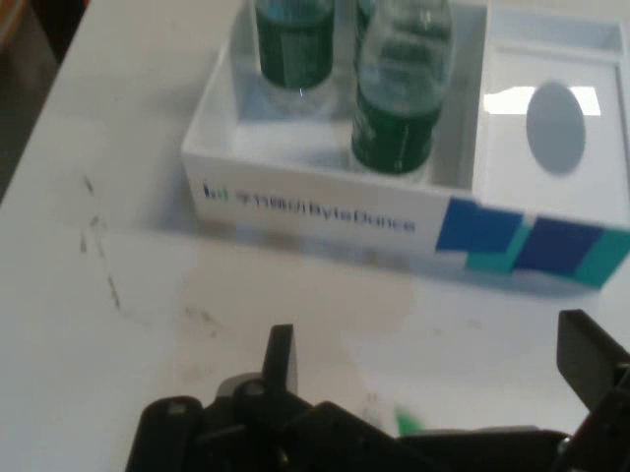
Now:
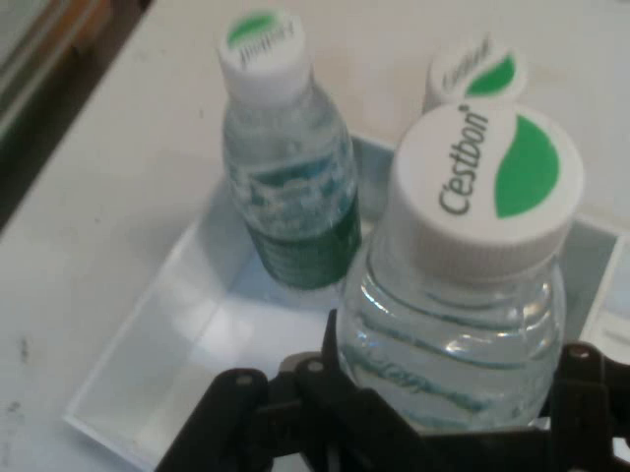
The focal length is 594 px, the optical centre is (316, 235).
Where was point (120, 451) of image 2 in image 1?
[232, 157]
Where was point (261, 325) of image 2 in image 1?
[272, 133]
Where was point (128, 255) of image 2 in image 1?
[150, 112]
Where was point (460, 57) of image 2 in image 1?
out of view
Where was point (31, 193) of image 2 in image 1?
[50, 88]
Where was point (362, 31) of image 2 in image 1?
out of view
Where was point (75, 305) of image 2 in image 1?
[120, 149]
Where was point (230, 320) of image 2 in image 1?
[248, 134]
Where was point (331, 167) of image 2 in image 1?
out of view
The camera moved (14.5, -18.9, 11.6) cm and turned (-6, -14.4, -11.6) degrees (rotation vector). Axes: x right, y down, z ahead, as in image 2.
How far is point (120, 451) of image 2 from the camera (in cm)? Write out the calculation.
In image 1: (232, 157)
Lens distortion: small
With the camera's turn undone = (232, 157) rotated by (6, 14.4, 11.6) degrees = (405, 92)
Parallax in y = 92 − 451 = -359 px
Pixels from centre = 92 − 235 = -143 px
Depth = (focal length × move down − pixels from centre × move ahead) / parallax = (594 × (-18.9) − (-143) × 11.6) / (-359) = (-11226.6 − (-1658.8)) / (-359) = -9567.8 / (-359) = 26.7 cm
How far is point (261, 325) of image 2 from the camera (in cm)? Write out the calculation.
In image 1: (272, 133)
Lens distortion: small
With the camera's turn undone = (272, 133) rotated by (6, 14.4, 11.6) degrees = (451, 74)
Parallax in y = 74 − 325 = -251 px
Pixels from centre = 74 − 235 = -161 px
Depth = (focal length × move down − pixels from centre × move ahead) / parallax = (594 × (-18.9) − (-161) × 11.6) / (-251) = (-11226.6 − (-1867.6)) / (-251) = -9359 / (-251) = 37.3 cm
